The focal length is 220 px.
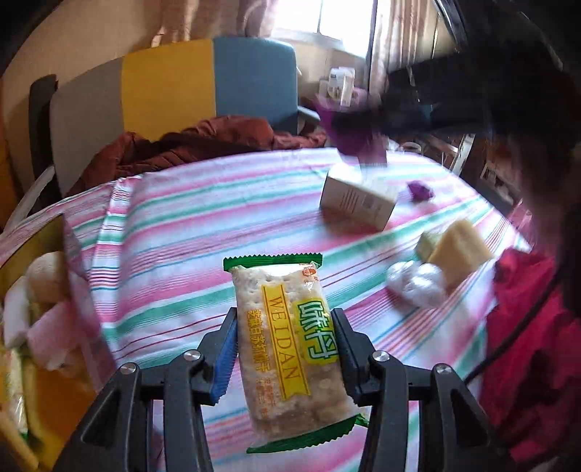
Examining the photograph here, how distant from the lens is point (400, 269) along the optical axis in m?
0.205

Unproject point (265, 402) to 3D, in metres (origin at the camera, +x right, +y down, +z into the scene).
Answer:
(-0.008, 0.062, 0.078)

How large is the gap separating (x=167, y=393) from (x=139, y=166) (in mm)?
497

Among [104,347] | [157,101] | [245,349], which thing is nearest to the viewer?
[245,349]

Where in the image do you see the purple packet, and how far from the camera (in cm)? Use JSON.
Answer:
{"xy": [356, 134], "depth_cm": 12.7}

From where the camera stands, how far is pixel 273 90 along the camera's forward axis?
0.771m

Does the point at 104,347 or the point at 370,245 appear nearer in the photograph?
the point at 104,347

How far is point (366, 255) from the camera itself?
247 mm

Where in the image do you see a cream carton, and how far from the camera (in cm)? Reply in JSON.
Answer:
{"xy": [358, 200], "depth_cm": 27.1}

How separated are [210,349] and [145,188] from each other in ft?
1.078

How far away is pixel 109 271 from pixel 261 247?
0.179 m

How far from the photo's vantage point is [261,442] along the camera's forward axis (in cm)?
6.9

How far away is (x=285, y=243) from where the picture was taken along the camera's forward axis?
24.4 centimetres

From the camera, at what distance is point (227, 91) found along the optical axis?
0.695m

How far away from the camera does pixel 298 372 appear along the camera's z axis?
0.086 meters

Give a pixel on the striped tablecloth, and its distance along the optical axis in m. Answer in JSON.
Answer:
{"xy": [189, 232], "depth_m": 0.239}

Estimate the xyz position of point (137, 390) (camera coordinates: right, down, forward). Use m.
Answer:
(-0.050, 0.046, 0.053)

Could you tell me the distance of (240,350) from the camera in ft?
0.313

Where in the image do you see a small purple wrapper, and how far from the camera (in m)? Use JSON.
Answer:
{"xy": [419, 191], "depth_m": 0.350}

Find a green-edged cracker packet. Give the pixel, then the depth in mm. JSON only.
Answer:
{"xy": [287, 345], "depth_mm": 94}

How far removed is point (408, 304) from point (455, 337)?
0.225 ft

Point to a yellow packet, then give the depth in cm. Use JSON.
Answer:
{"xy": [458, 251], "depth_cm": 17.0}

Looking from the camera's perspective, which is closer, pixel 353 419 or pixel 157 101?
pixel 353 419
